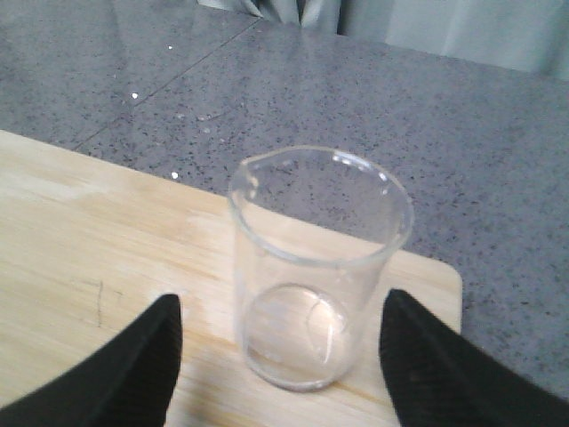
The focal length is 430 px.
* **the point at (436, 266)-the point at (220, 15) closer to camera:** the point at (436, 266)
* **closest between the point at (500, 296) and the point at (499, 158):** the point at (500, 296)
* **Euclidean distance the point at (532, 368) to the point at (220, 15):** 17.5in
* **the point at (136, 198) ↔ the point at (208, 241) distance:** 1.7in
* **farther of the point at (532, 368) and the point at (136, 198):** the point at (136, 198)
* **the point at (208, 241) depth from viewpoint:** 7.1in
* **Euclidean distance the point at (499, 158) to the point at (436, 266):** 5.9in
